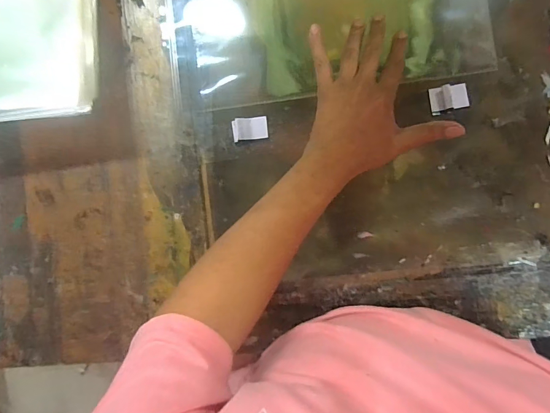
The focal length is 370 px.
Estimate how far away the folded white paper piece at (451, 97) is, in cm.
41.4
